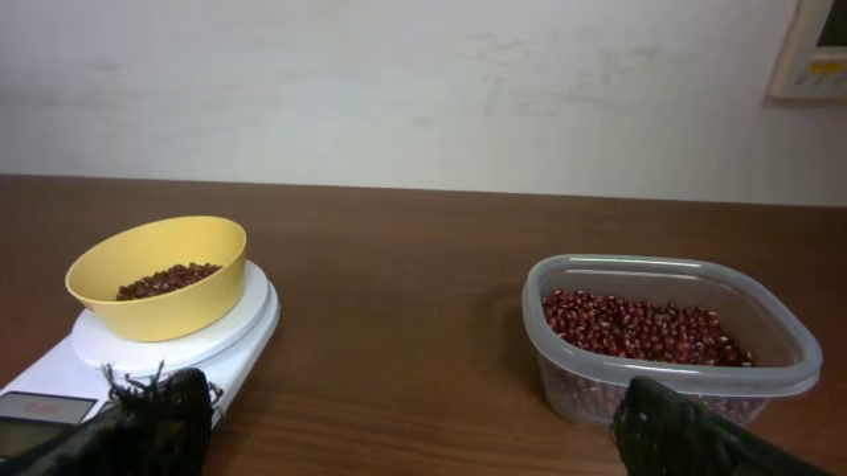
[INFO] end effector aim correction toward the scale at <54, 397>: 0.243 metres to the left, then 0.143 metres down.
[INFO] the yellow bowl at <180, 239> ahead of fingertips along the gripper's axis: 0.263 metres.
